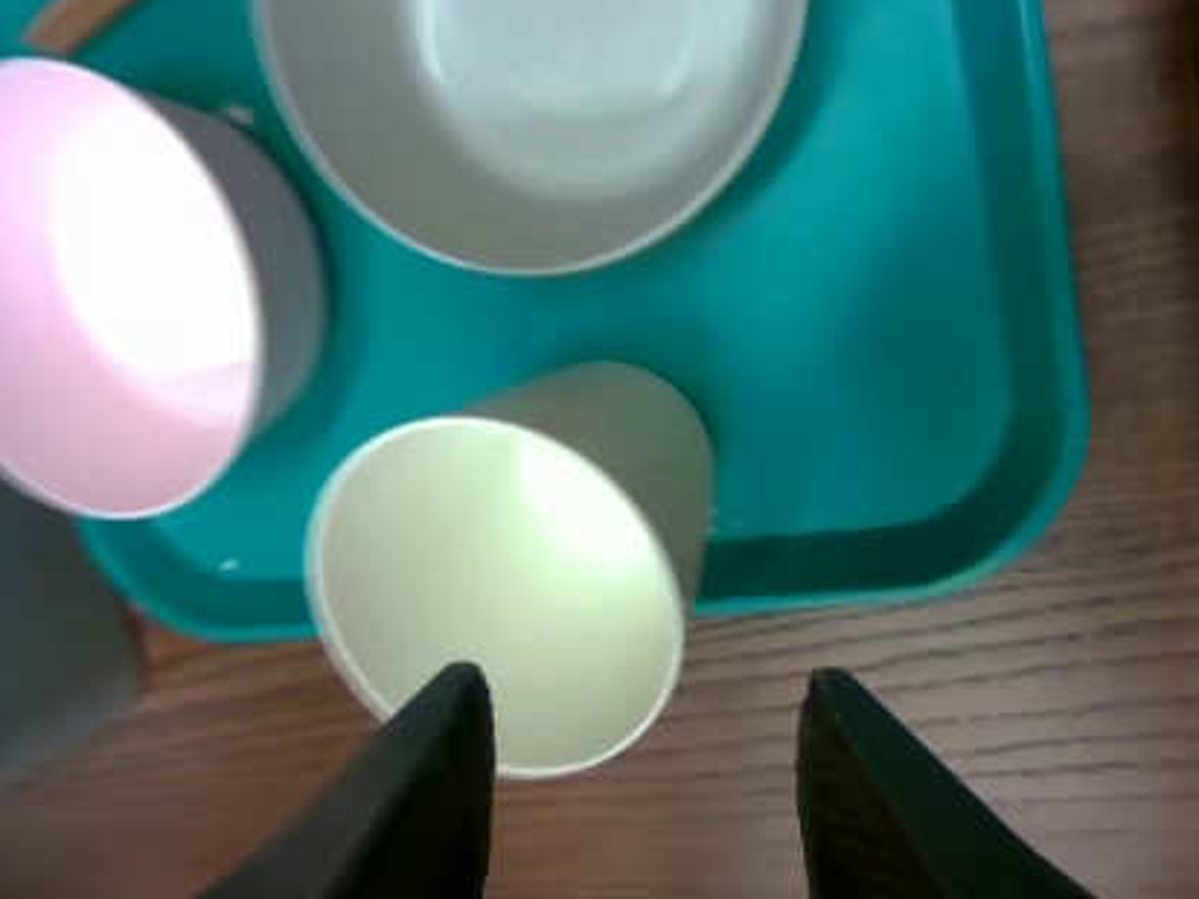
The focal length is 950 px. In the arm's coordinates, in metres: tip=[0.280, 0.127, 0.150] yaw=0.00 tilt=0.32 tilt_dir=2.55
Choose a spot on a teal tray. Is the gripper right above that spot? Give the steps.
Teal tray: at (854, 312)
Spot straight below the gripper: (805, 362)
Gap right in the image ≈ 0.011 m
Gap up in the image ≈ 0.013 m
Image right, in the arm's axes = (cos(yaw), sin(yaw)) = (cos(0.00), sin(0.00)) = (1.000, 0.000)
Image up, in the arm's axes = (-sin(yaw), cos(yaw)) = (0.000, 1.000)
Move = gap right × image right + gap up × image up = 0.011 × (1.000, 0.000) + 0.013 × (0.000, 1.000) = (0.011, 0.013) m
Target = tip + move = (0.280, 0.127) + (0.011, 0.013) = (0.291, 0.140) m
Distance to move = √(0.011² + 0.013²) = 0.017 m
Lined up (within 0.02 m)? 0.017 < 0.02, so yes
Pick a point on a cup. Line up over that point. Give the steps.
Cup: at (516, 516)
Spot straight below the gripper: (805, 362)
Gap right in the image ≈ -0.063 m
Gap up in the image ≈ -0.033 m
Image right, in the arm's axes = (cos(yaw), sin(yaw)) = (cos(0.00), sin(0.00)) = (1.000, 0.000)
Image up, in the arm's axes = (-sin(yaw), cos(yaw)) = (0.000, 1.000)
Move = gap right × image right + gap up × image up = -0.063 × (1.000, 0.000) + (-0.033) × (0.000, 1.000) = (-0.063, -0.033) m
Target = tip + move = (0.280, 0.127) + (-0.063, -0.033) = (0.217, 0.094) m
Distance to move = √((-0.063)² + (-0.033)²) = 0.071 m
Lined up to begin with (within 0.02 m)? 0.071 ≥ 0.02, so no
